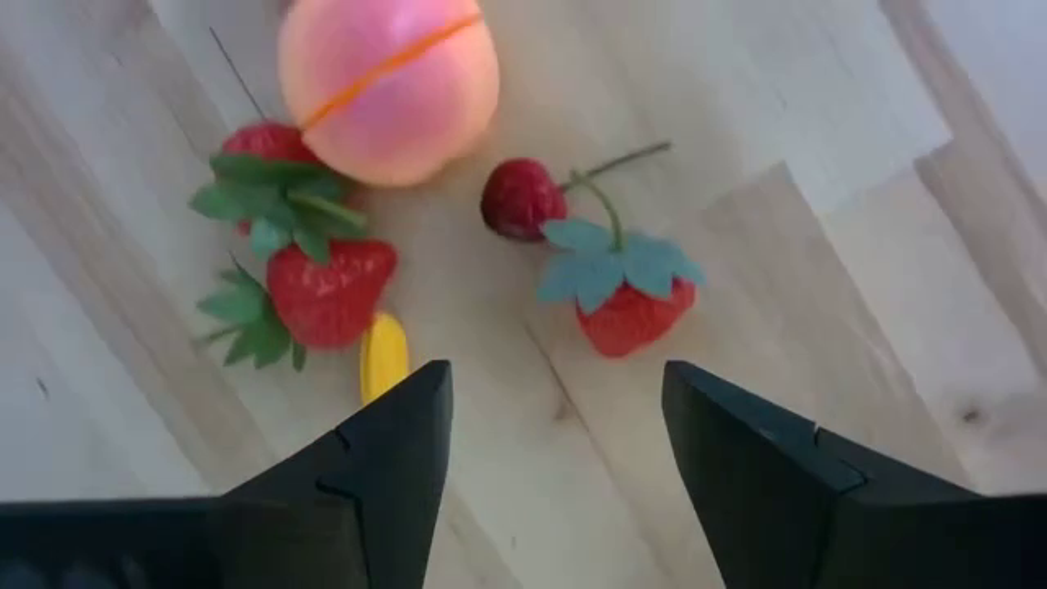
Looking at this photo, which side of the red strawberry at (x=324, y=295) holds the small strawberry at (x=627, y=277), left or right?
Right.

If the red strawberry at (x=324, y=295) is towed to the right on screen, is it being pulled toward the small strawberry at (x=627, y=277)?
Yes.

